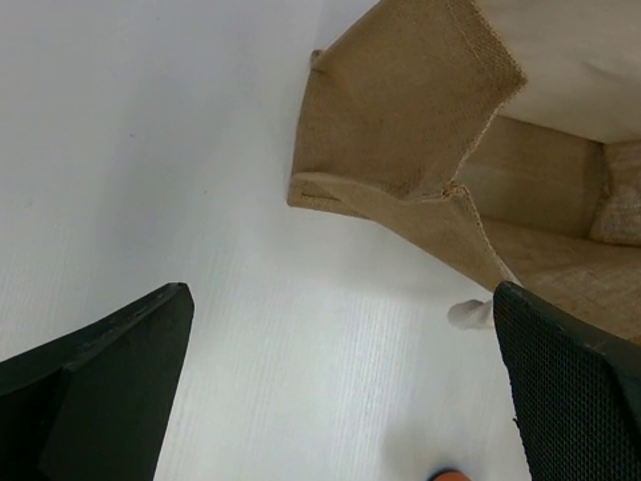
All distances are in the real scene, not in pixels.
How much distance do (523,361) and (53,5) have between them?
45.8cm

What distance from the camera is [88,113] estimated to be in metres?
0.43

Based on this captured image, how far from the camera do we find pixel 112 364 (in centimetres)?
10.2

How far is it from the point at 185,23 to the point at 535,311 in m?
0.42

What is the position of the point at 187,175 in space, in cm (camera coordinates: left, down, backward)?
(11.4, -5.6, -44.9)

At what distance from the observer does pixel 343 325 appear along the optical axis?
48.3 centimetres

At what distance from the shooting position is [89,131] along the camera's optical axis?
0.43 metres

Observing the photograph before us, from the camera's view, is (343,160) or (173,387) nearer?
(173,387)

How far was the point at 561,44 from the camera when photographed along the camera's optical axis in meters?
0.38

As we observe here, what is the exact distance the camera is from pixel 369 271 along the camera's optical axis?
489mm

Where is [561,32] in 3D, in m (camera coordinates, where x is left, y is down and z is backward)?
(-0.170, -0.147, -0.357)

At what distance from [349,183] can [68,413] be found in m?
0.28

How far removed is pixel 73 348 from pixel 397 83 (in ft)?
0.99

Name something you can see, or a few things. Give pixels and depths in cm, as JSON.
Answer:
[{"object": "canvas bag", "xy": [435, 95], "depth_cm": 31.1}]

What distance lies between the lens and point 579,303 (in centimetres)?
36.2

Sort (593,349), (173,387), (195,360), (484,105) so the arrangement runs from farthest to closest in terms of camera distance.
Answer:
(195,360)
(484,105)
(173,387)
(593,349)

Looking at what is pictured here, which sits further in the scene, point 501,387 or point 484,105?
point 501,387

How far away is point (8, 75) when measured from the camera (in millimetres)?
417
